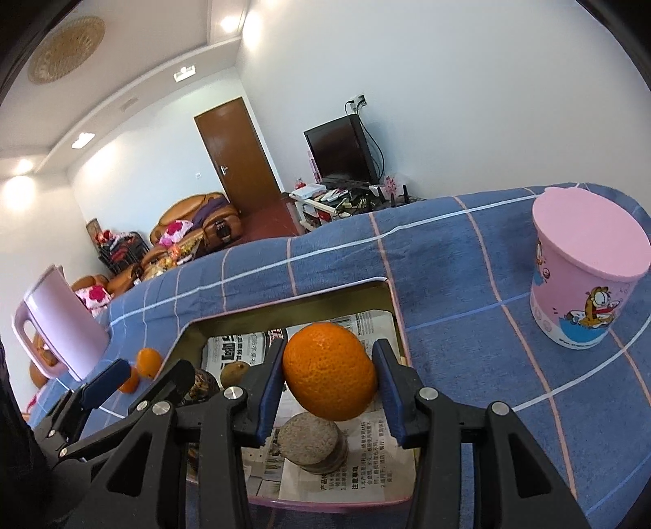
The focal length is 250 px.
**what depth is the point at <367, 332> at
Give it in centimeters. Just the number.**
19.9

**what depth is the point at <420, 251> at
Give it in centimeters. Just the number.**
20.6

**what depth is the point at <498, 283> at
Give it in centimeters. Just the number.**
18.2

**what depth is the point at <413, 248> at
Give it in centimeters. Just the number.**
20.9

**what depth is the point at <326, 173> at
Give it in centimeters. Just the number.**
183.7

**what depth is the point at <534, 226> at
Give it in centimeters. Just the number.**
17.1

